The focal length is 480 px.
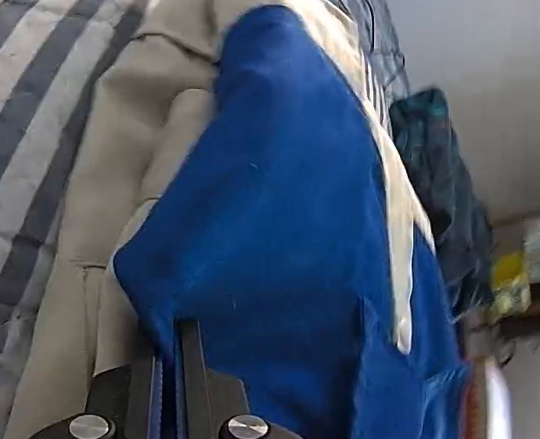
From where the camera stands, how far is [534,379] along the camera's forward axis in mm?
3192

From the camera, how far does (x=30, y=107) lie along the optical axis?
0.14 m

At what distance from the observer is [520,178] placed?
237.3cm

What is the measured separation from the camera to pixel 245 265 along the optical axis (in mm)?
134

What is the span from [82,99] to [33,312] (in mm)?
80

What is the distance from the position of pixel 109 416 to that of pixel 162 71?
134 mm

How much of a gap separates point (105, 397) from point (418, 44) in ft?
6.65

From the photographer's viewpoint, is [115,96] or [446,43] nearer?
[115,96]

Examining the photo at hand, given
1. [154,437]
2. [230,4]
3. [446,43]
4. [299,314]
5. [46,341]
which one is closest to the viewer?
[154,437]

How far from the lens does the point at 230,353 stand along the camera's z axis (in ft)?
0.45

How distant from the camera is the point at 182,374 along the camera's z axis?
9.4cm

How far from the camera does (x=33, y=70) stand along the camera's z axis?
141mm

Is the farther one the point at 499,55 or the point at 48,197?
the point at 499,55

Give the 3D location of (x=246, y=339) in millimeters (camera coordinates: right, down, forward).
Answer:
(-6, 35, 138)

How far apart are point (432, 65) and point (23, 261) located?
207.5 cm

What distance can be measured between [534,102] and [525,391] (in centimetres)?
231.3

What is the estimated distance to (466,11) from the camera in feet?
5.54

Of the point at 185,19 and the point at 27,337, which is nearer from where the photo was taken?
the point at 27,337

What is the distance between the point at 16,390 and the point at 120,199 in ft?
0.22

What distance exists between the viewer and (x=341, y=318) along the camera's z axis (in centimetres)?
15.9

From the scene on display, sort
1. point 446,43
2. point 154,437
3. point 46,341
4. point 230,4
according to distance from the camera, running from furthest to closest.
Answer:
point 446,43, point 230,4, point 46,341, point 154,437

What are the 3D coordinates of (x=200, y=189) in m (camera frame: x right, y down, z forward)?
(-0.018, -0.008, 0.127)

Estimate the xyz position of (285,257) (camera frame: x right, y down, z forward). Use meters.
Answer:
(0.005, 0.011, 0.143)
